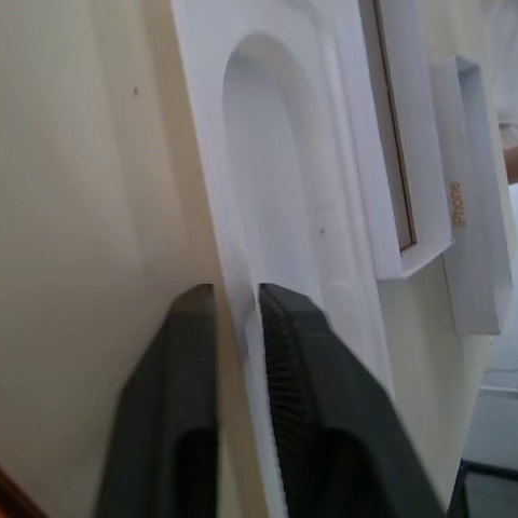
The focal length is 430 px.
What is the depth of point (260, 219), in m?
0.121
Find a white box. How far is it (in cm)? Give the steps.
Location: (478, 261)
Edge pixels: (447, 58), (488, 334)
Size in pixels = √((488 - 447)² + (334 - 58)²) = 279 px
Physical size ≈ 18.7 cm
Distance = focal length · physical size / size in pixels = 430 · 18.7 / 279 = 28.8 cm
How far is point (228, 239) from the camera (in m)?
0.101
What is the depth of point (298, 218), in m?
0.136
